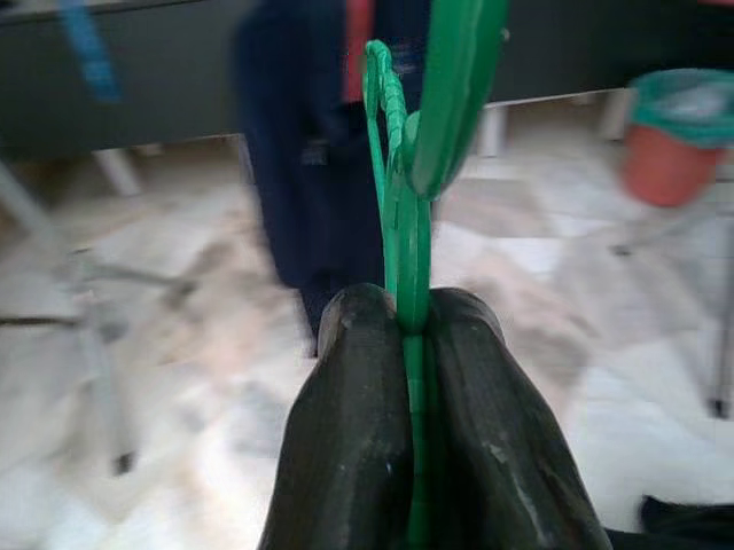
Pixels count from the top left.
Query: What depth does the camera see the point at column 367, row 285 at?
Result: about 8.6 cm
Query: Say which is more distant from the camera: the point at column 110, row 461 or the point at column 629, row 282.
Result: the point at column 629, row 282
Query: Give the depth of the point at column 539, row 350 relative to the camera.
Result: about 92.8 cm
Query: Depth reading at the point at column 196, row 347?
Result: about 100.1 cm
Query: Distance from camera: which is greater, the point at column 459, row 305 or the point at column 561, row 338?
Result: the point at column 561, row 338
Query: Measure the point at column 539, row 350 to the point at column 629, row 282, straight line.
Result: about 28.2 cm
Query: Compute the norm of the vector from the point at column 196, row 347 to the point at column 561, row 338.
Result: about 76.9 cm
